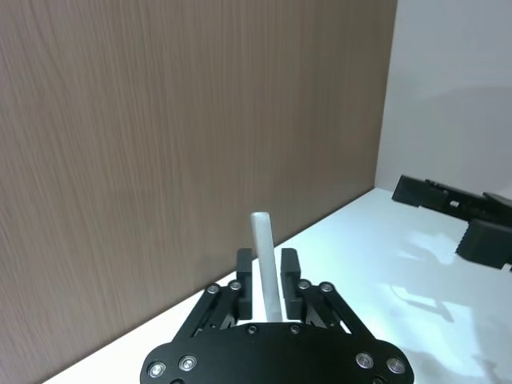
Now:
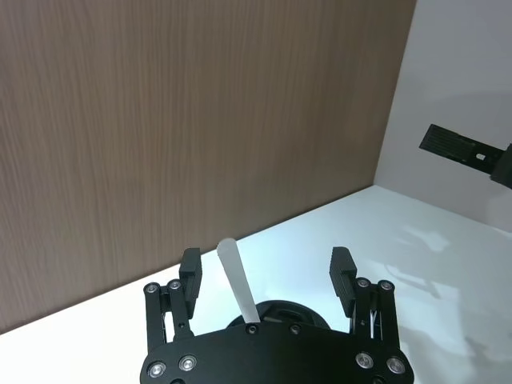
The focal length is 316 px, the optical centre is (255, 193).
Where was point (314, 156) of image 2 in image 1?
[310, 170]
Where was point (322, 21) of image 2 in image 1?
[302, 37]
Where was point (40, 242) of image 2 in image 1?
[40, 304]
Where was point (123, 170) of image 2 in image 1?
[116, 220]
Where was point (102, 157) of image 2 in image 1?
[92, 211]
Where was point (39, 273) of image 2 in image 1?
[43, 334]
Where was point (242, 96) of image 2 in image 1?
[229, 125]
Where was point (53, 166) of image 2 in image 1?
[43, 229]
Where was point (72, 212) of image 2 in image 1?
[69, 269]
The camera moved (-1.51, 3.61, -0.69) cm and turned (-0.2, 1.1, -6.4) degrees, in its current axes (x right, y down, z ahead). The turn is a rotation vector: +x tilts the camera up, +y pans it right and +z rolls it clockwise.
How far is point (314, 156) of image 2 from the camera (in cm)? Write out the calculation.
Same point in image 1: (310, 170)
Lens distortion: small
Corrected for the turn = (310, 170) rotated by (0.2, -1.1, 6.4) degrees = (306, 175)
Parallax in y = 175 - 156 = 19 px
Pixels from centre = 175 - 193 = -18 px
Depth = (focal length * move down - pixels from centre * move ahead) / parallax = (316 * 3.61 - (-18) * (-0.69)) / 19 = (1140.76 - 12.42) / 19 = 1128.34 / 19 = 59.4 cm
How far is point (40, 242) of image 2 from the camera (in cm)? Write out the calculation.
Same point in image 1: (40, 304)
Lens distortion: small
Corrected for the turn = (40, 304) rotated by (0.2, -1.1, 6.4) degrees = (20, 279)
Parallax in y = 279 - 242 = 37 px
Pixels from centre = 279 - 193 = 86 px
Depth = (focal length * move down - pixels from centre * move ahead) / parallax = (316 * 3.61 - 86 * (-0.69)) / 37 = (1140.76 - (-59.34)) / 37 = 1200.1 / 37 = 32.4 cm
